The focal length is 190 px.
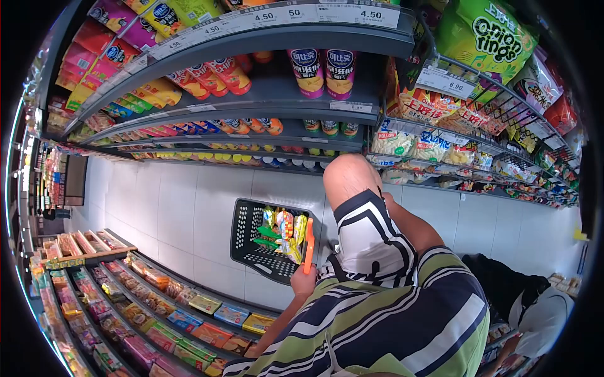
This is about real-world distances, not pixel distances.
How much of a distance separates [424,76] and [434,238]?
395mm

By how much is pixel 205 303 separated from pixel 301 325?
1499mm

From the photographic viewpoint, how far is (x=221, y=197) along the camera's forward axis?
64.20 inches

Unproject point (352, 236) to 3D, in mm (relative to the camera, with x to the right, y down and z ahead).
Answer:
(121, 110, 435)

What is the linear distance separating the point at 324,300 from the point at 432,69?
0.47m

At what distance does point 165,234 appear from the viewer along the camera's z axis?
1751mm

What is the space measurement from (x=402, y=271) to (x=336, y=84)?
47.5 cm

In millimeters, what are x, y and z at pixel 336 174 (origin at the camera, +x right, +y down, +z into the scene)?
(79, -34, 425)

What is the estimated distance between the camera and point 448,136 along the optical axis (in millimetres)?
404

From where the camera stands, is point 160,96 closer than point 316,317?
No

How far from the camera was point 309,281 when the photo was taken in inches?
23.35

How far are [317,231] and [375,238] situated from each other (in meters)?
1.09

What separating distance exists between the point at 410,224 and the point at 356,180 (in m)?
0.23

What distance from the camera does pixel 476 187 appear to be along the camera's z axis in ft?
3.50

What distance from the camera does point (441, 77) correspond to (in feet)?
0.59

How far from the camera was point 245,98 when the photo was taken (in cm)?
50.4

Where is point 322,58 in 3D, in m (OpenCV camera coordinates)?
(0.044, -0.273, 0.331)

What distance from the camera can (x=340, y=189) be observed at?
421 millimetres

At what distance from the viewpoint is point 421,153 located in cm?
67.0
